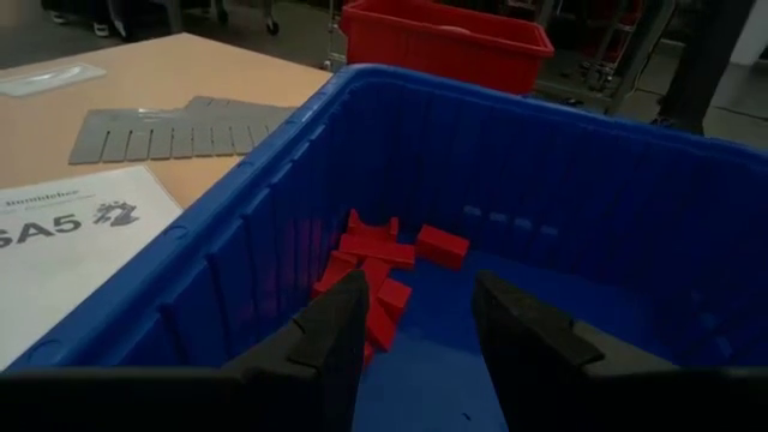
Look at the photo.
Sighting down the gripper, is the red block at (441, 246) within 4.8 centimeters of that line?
no
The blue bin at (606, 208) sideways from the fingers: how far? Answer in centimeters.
right by 19.5 centimeters
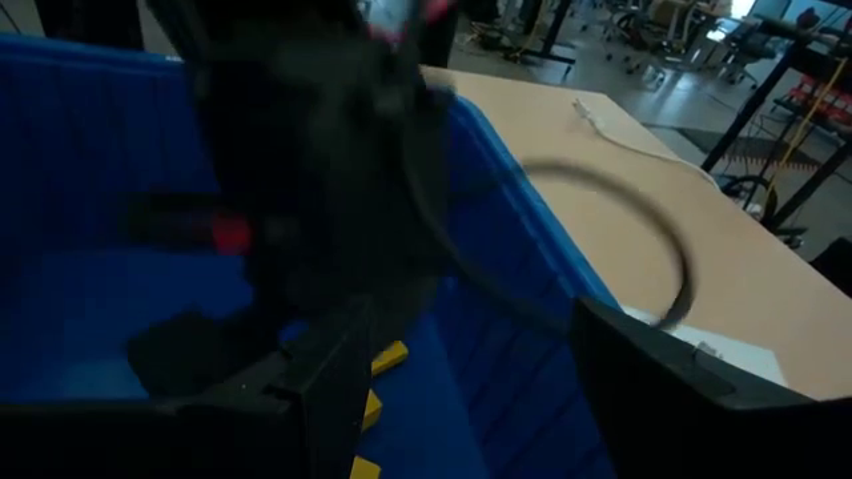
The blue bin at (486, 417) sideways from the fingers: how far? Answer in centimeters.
right by 3.6 centimeters
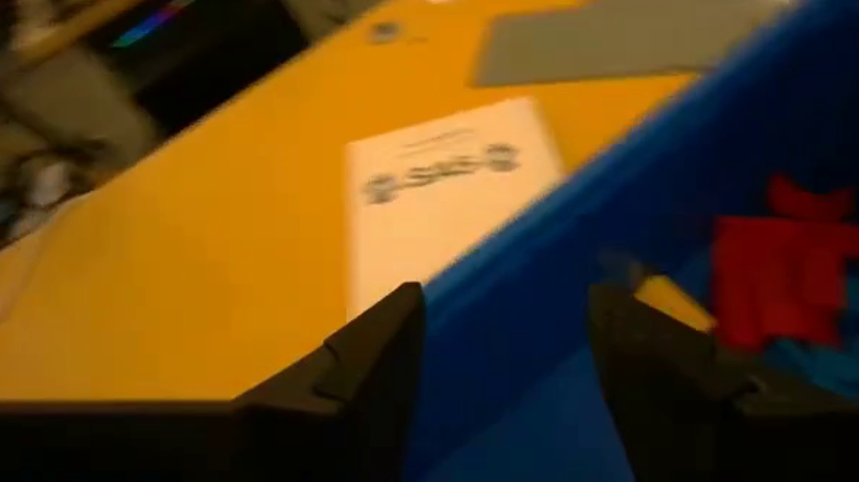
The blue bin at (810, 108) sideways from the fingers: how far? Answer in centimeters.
right by 27.0 centimeters
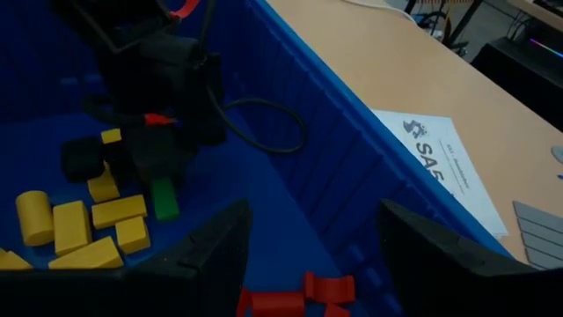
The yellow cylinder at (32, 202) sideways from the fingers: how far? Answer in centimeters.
left by 31.0 centimeters
